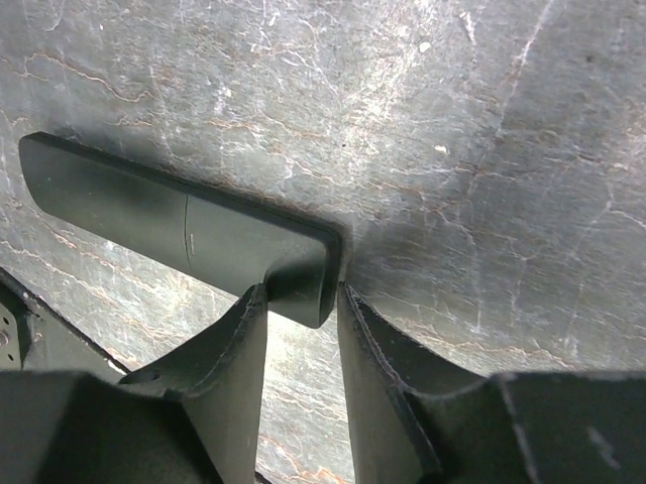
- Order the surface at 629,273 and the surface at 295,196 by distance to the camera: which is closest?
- the surface at 629,273
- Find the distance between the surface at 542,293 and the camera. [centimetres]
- 12.2 cm
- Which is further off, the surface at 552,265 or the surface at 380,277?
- the surface at 380,277
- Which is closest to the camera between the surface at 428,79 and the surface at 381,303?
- the surface at 428,79
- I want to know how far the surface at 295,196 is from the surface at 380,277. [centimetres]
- 3.9 cm
